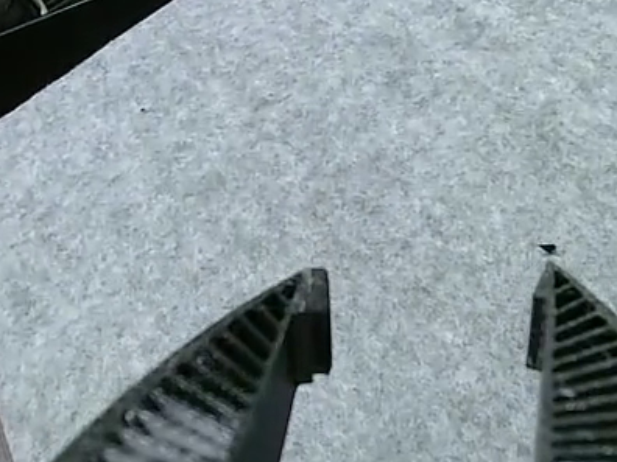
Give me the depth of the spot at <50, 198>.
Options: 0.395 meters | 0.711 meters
0.395 meters
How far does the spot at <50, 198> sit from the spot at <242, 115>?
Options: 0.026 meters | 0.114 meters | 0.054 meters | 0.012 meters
0.114 meters
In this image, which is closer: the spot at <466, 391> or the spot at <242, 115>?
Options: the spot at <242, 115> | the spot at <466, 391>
the spot at <466, 391>
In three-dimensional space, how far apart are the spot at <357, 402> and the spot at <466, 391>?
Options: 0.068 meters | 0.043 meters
0.043 meters
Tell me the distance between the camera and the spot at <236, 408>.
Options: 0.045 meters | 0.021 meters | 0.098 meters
0.098 meters
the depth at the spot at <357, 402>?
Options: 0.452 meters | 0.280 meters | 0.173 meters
0.280 meters
